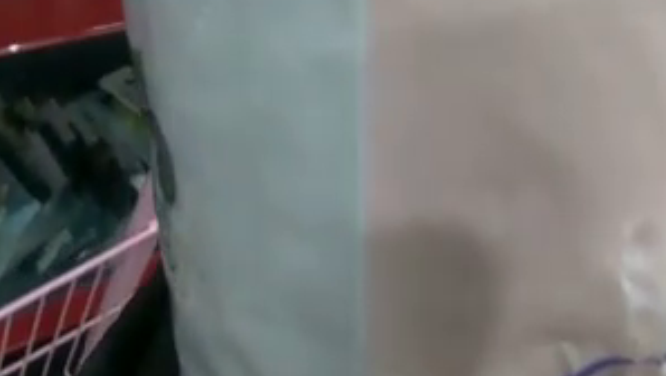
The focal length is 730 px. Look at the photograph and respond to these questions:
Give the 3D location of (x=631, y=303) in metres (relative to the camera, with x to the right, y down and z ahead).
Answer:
(0.023, 0.009, 0.055)

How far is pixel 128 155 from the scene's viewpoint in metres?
0.94

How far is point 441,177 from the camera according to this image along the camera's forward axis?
5.4 cm

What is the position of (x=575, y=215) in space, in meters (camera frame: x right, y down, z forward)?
(0.018, 0.002, 0.053)

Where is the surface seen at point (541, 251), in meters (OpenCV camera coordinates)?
(0.016, 0.005, 0.054)

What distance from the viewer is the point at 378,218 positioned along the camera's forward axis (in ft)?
0.18

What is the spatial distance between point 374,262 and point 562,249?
14mm

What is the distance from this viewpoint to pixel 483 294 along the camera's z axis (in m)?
0.06

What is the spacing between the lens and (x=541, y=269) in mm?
55

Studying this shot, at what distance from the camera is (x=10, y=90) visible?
95.2 centimetres

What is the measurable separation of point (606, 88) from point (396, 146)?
1.5 centimetres

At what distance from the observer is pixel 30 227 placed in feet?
2.67

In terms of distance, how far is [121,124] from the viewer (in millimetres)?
972

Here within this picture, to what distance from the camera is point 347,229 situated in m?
0.06
